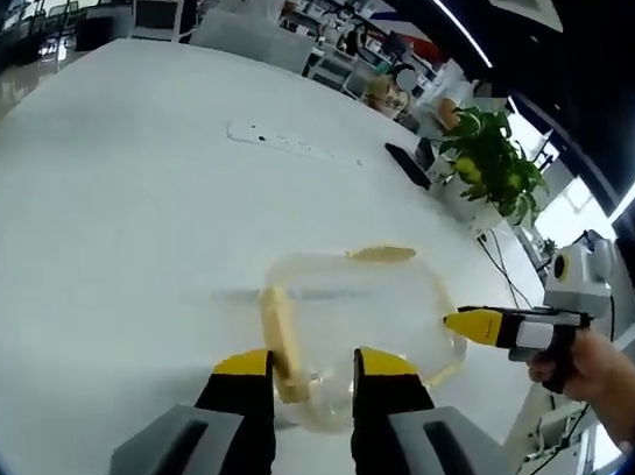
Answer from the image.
From the look of it, the worktop seen at (124, 207) is 7in from the camera.
The Euclidean distance from the spot at pixel (332, 127) to the worktop seen at (124, 207) measures 19in.
Measured from the camera, the spot at pixel (156, 363) is 5in away.
From the spot at pixel (156, 363) to the spot at pixel (276, 261) it is 6in.
Out of the spot at pixel (435, 398) and the spot at pixel (517, 149), the one further from the camera is the spot at pixel (517, 149).
A string stretched from the spot at pixel (517, 149) to the spot at pixel (211, 150) would measure 28in.
From the spot at pixel (220, 325) to the spot at pixel (435, 398) it is 10in.
The range from the camera to the spot at pixel (276, 261) is 9in.
